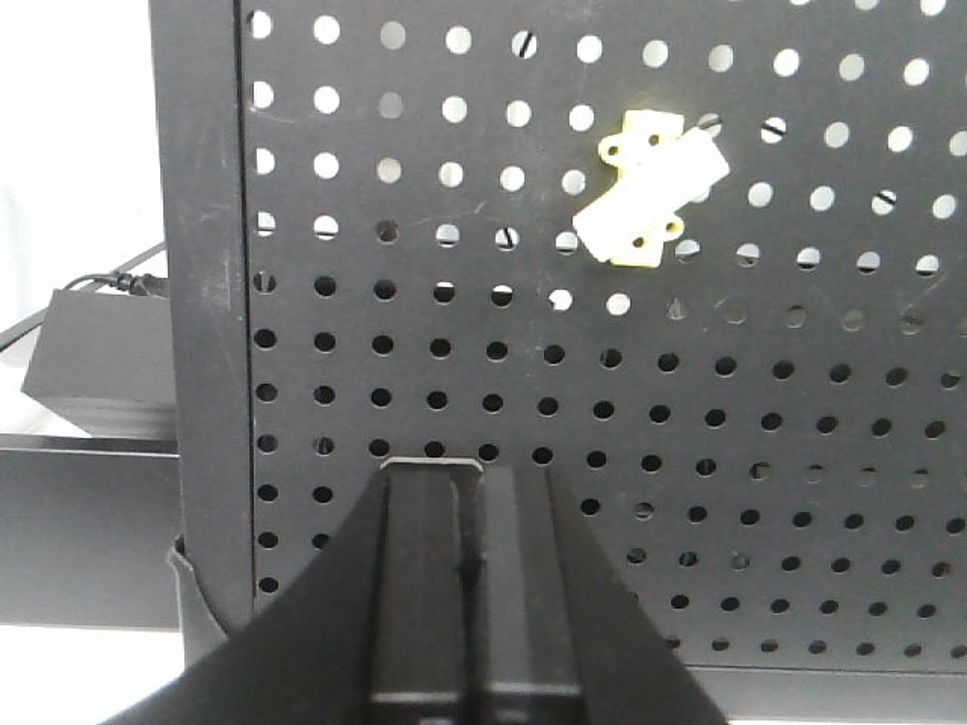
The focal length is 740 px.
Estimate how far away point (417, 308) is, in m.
0.20
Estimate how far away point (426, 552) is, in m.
0.09
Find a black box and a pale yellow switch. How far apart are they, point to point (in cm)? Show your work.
Black box: pixel (98, 355), depth ≈ 24.9 cm
Pale yellow switch: pixel (650, 189), depth ≈ 17.1 cm
Difference across the image ≈ 16.9 cm
Depth difference = 24.9 − 17.1 = 7.8 cm
Total distance = √(difference across the image² + depth difference²) = √(16.9² + 7.8²) = 18.6 cm
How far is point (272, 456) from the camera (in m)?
0.21
